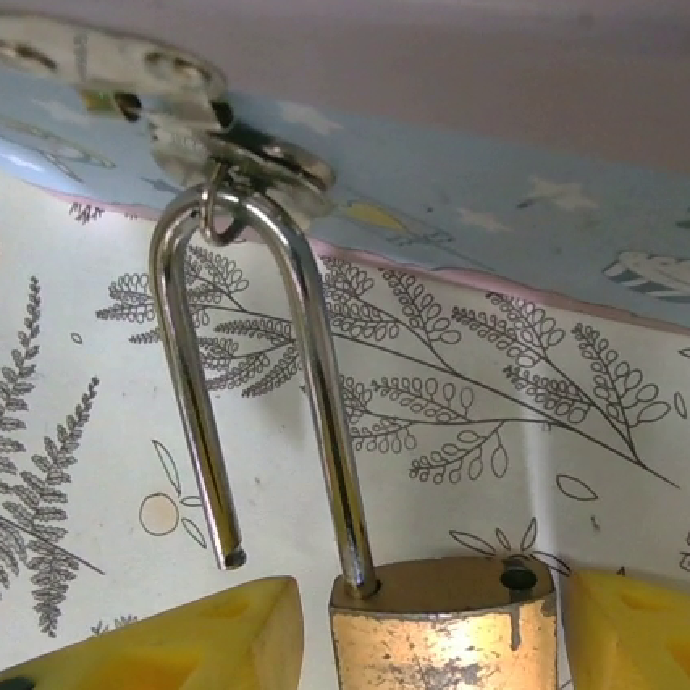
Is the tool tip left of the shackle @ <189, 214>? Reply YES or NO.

NO

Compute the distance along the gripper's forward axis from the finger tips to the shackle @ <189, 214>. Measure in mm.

5 millimetres

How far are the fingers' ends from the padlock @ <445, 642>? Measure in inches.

0.6 inches

